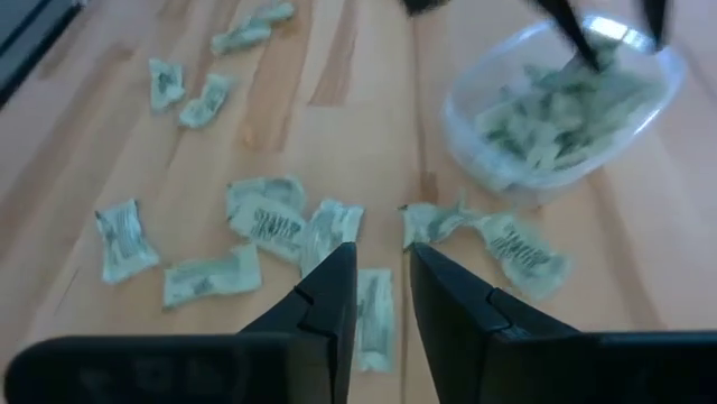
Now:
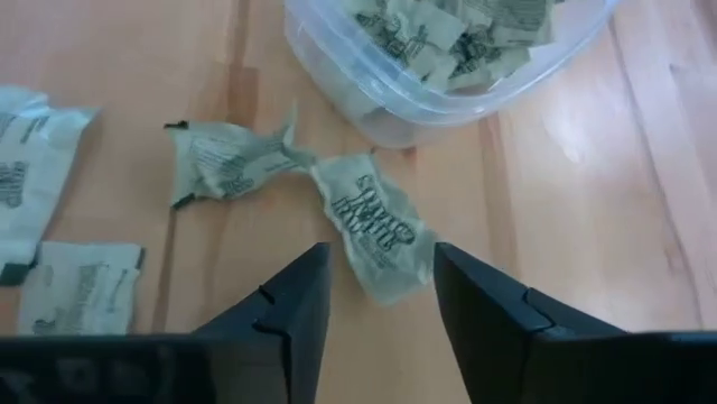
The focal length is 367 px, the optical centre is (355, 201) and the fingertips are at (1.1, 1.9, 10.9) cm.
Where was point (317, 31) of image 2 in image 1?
[467, 147]
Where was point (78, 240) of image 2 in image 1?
[363, 269]
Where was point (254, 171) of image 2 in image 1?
[445, 227]
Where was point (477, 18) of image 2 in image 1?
[573, 122]
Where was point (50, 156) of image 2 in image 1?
[350, 227]
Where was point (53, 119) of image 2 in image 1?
[349, 211]
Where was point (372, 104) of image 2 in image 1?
[505, 183]
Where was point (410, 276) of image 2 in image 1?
[549, 282]
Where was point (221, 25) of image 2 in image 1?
[412, 151]
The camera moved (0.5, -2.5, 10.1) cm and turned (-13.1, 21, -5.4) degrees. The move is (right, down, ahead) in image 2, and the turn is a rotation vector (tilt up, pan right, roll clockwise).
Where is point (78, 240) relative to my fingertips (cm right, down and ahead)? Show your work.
In image 1: (363, 269)
Lens distortion: small
With the camera's turn undone = (363, 269) rotated by (13.1, -21, 5.4) degrees = (221, 179)
Disparity in x = 221 - 78 = 143 px
Pixels from centre = 221 - 355 = -134 px
Depth = (focal length * move right - pixels from centre * move ahead) / disparity = (367 * 0.5 - (-134) * 10.1) / 143 = (183.5 - (-1353.4)) / 143 = 1536.9 / 143 = 10.7 cm
Right of the camera = (x - centre x) * depth / focal length = (78 - 355) * 10.7 / 367 = -8.1 cm
Down from the camera = (y - centre y) * depth / focal length = (240 - 201) * 10.7 / 367 = 1.1 cm
Offset = (right, down, depth) - fingertips = (-8.1, 1.1, 10.7) - (1.1, 1.9, 10.9) = (-9.2, -0.8, -0.2) cm
Between the fingers? no
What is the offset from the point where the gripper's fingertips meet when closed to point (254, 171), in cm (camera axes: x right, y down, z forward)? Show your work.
In image 1: (445, 227)
Lens distortion: small
With the camera's turn undone = (445, 227) rotated by (13.1, -21, 5.4) degrees = (309, 144)
Disparity in x = 309 - 254 = 55 px
Pixels from centre = 309 - 355 = -46 px
Depth = (focal length * move right - pixels from centre * move ahead) / disparity = (367 * 0.5 - (-46) * 10.1) / 55 = (183.5 - (-464.6)) / 55 = 648.1 / 55 = 11.8 cm
Right of the camera = (x - centre x) * depth / focal length = (254 - 355) * 11.8 / 367 = -3.2 cm
Down from the camera = (y - centre y) * depth / focal length = (171 - 201) * 11.8 / 367 = -1.0 cm
Offset = (right, down, depth) - fingertips = (-3.2, -1.0, 11.8) - (1.1, 1.9, 10.9) = (-4.3, -2.9, 0.9) cm
Between the fingers? no
